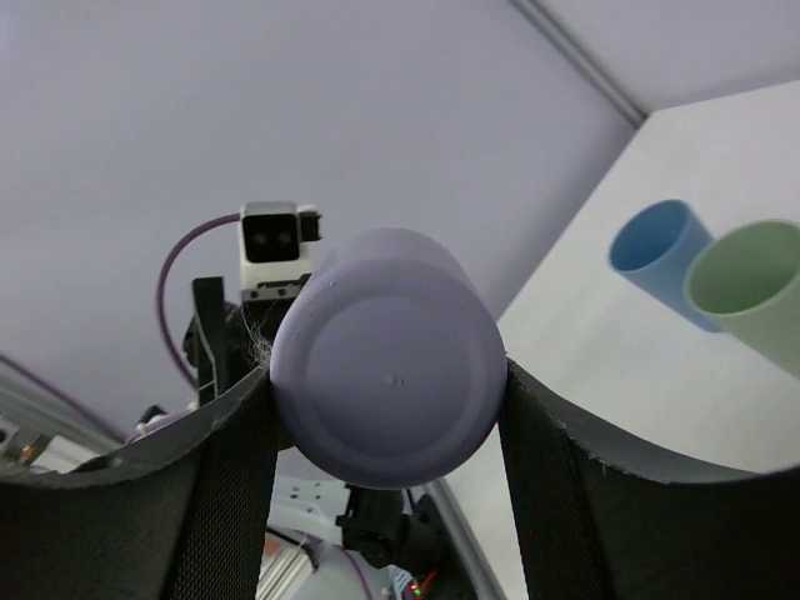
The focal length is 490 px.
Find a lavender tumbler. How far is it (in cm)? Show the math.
Position in the image: (388, 365)
Opposite edges: (285, 425), (484, 305)
Apparent span = sqrt((484 - 285)^2 + (425 - 305)^2) = 232 px
True span ≈ 5.9 cm
Depth = focal length * true span / apparent span = 490 * 5.9 / 232 = 12.5 cm
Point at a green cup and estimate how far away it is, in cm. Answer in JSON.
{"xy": [743, 280], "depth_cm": 39.7}
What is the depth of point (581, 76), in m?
0.864
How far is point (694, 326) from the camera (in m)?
0.518
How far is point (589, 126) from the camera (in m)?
0.890
